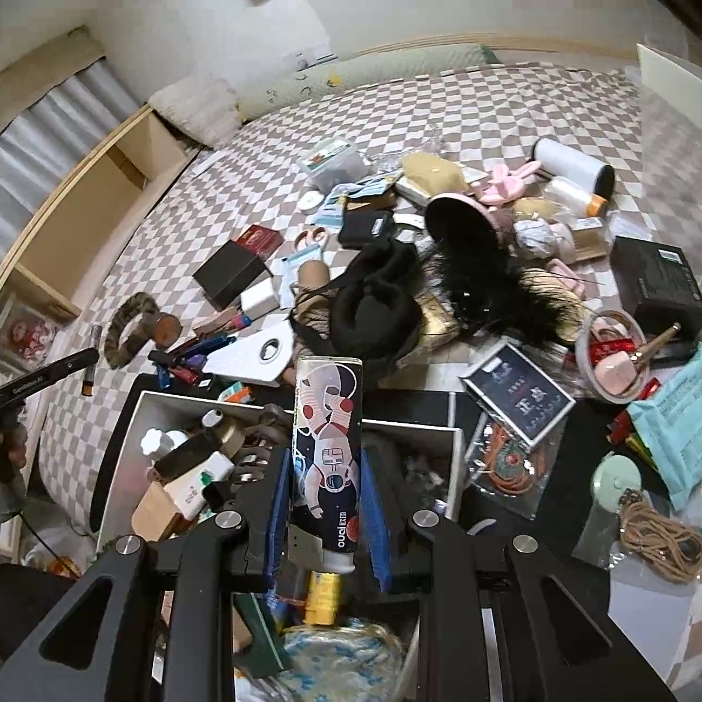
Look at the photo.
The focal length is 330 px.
will need to grip the astronaut tube, how wide is it
Use m. Leave out the unit.
=> 0.022
Can you tell how far the astronaut tube is from the camera in m? Leave out the unit.
=> 0.110
